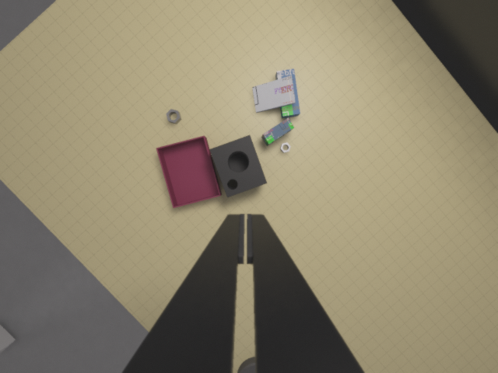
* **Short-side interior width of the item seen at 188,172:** 3.7 in
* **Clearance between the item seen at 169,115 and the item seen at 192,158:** 1.7 in
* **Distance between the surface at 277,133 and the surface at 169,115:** 8.9 in
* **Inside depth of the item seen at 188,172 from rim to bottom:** 1.1 in
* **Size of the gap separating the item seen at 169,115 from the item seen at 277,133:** 6.8 in
